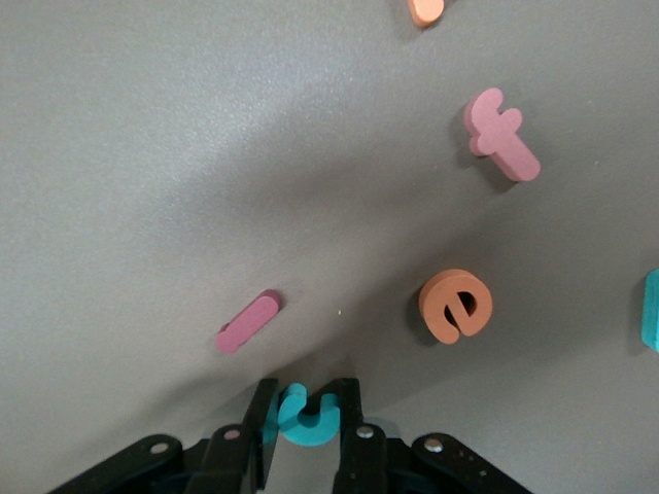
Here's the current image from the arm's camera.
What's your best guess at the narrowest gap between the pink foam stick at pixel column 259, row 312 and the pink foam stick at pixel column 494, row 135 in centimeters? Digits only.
8.2
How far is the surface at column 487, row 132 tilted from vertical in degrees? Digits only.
88
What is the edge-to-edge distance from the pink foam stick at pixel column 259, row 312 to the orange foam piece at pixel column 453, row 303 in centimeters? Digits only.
4.9
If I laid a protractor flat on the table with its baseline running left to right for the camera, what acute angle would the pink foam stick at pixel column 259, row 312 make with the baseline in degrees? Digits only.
43
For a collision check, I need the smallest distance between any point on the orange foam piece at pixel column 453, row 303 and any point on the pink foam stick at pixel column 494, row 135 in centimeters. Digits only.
3.5
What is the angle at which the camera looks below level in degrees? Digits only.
77
